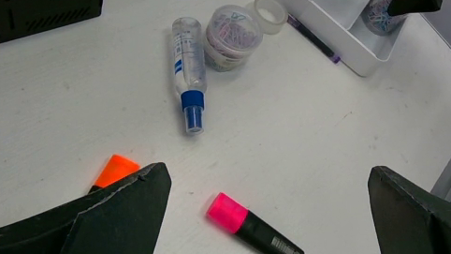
### If a banner gradually covered the image from the bottom up, which of the pink highlighter seen at column 225, row 212 or the blue-capped bottle seen at column 188, row 52 would be hidden first? Format: JSON
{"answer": "the pink highlighter"}

### If I put my fingers on the left side of the orange highlighter seen at column 120, row 166, from the camera's view, are they between the orange highlighter seen at column 120, row 166 and the blue-capped bottle seen at column 188, row 52? Format: JSON
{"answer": "no"}

### A curtain drawn across the picture starting from the right side would cover which first, the orange highlighter seen at column 120, row 166 or the pink highlighter seen at column 225, row 212? Format: JSON
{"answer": "the pink highlighter"}

